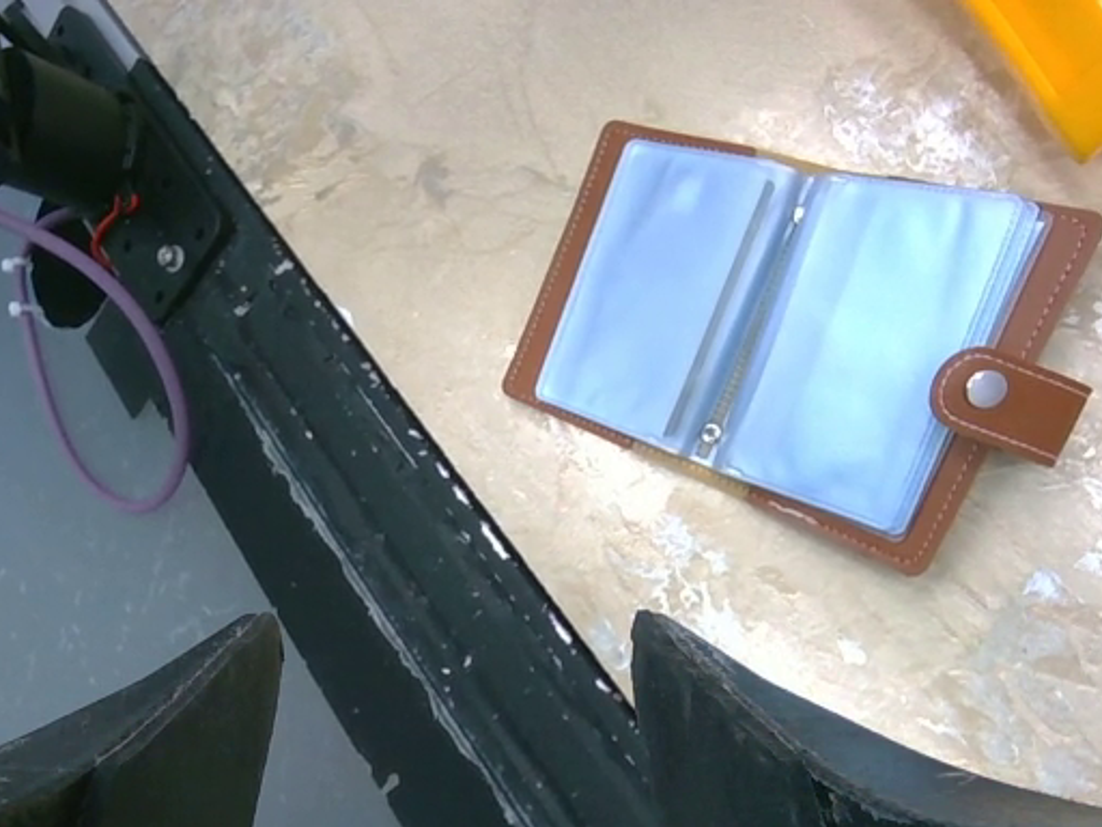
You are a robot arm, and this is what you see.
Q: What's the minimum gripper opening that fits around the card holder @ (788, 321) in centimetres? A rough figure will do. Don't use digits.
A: Ten centimetres.
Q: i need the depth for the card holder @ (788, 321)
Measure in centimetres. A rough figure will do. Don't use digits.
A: Twenty-six centimetres.
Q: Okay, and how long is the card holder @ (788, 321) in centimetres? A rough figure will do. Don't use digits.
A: Seventeen centimetres.
